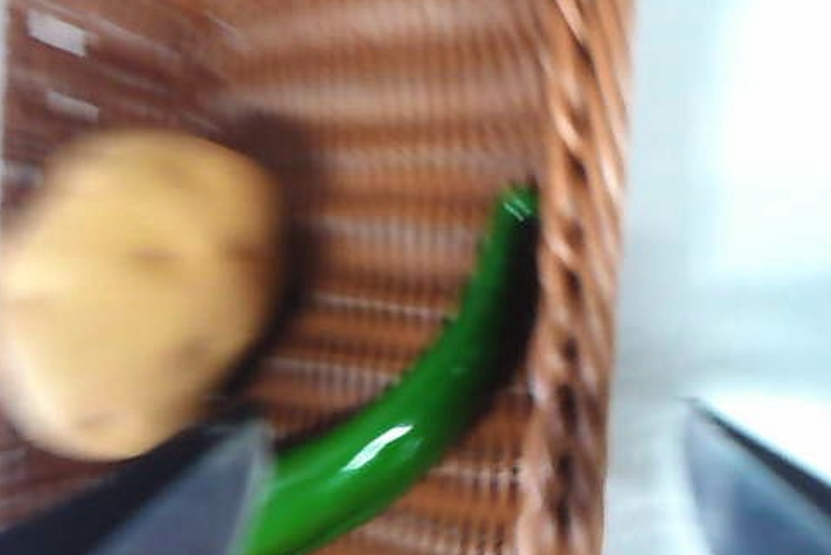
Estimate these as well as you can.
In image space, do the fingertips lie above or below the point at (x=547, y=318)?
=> In the picture, the fingertips are below the point at (x=547, y=318).
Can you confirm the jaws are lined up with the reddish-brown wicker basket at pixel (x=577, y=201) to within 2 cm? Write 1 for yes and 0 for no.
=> 0
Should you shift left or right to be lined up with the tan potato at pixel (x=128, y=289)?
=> Easy: left.
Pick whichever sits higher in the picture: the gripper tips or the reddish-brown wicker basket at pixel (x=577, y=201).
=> The reddish-brown wicker basket at pixel (x=577, y=201) is higher in the picture.
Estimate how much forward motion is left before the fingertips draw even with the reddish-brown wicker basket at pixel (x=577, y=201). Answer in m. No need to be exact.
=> The reddish-brown wicker basket at pixel (x=577, y=201): 0.03 m.
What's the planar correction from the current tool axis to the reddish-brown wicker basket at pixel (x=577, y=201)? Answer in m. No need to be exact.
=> The gripper should go 0.02 m to the right and 0.03 m up.
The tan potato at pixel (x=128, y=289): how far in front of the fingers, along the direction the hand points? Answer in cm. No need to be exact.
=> 7 cm.
